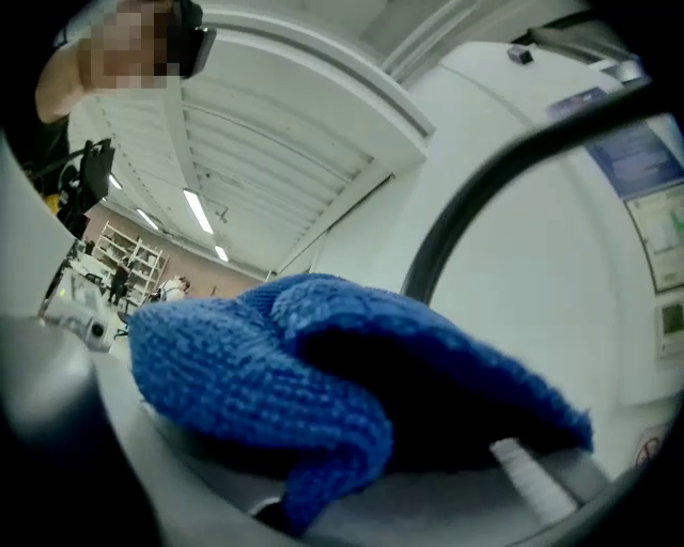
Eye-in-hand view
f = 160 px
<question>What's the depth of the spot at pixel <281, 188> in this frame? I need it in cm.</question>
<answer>160.5 centimetres</answer>
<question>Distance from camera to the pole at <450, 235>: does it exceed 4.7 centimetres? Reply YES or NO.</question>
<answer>YES</answer>
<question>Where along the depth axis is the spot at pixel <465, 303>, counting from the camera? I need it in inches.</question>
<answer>15.6 inches</answer>
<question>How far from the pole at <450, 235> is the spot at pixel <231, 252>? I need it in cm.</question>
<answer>512.8 centimetres</answer>
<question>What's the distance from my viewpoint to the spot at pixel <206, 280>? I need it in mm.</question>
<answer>4018 millimetres</answer>
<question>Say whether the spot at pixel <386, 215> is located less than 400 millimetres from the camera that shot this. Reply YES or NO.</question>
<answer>NO</answer>
